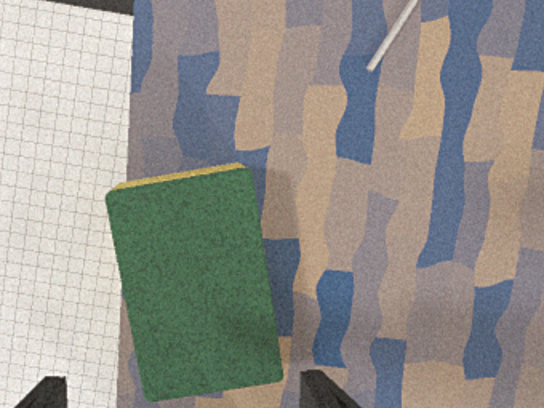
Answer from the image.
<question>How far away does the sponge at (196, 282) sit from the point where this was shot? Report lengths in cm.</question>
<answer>20cm</answer>
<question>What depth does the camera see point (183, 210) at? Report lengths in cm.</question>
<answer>20cm</answer>
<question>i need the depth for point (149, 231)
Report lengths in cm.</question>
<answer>19cm</answer>
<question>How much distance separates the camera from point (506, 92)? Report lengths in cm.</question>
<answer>25cm</answer>
